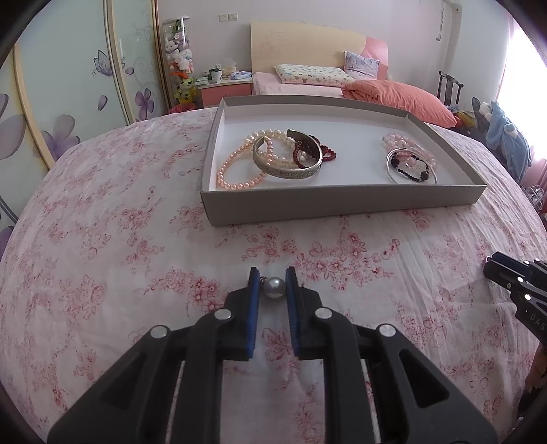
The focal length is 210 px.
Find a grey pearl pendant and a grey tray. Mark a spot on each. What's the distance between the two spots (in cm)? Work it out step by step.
Grey pearl pendant: pixel (274, 287), depth ≈ 11.5 cm
Grey tray: pixel (338, 205), depth ≈ 15.1 cm
Gap across the image ≈ 6.9 cm
Depth gap = 15.1 - 11.5 = 3.6 cm
Distance = sqrt(gap across the image^2 + depth gap^2) = sqrt(6.9^2 + 3.6^2) = 7.8 cm
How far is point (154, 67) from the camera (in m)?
1.28
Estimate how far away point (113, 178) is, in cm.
19.7
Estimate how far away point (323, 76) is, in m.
1.39
